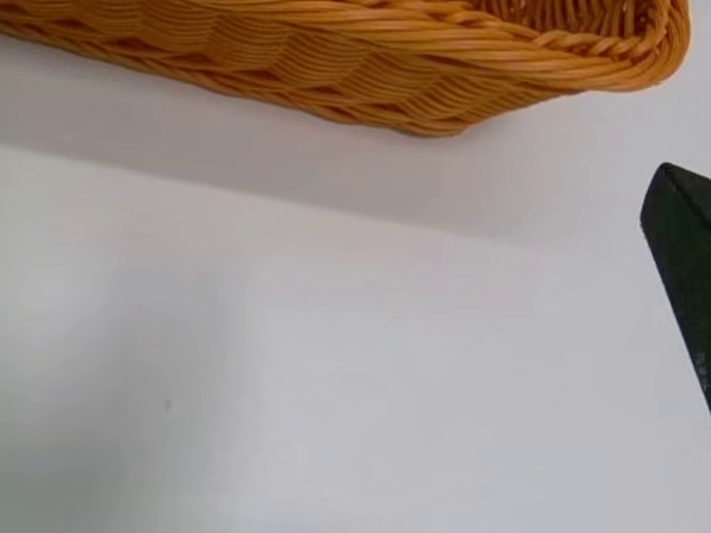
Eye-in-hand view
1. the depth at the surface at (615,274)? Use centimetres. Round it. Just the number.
36
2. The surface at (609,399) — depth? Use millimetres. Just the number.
331
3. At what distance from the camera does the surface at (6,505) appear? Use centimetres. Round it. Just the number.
25
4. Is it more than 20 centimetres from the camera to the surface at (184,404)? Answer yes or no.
Yes.
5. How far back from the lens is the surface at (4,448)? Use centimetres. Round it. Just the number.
25
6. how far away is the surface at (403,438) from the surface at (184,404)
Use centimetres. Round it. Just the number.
7
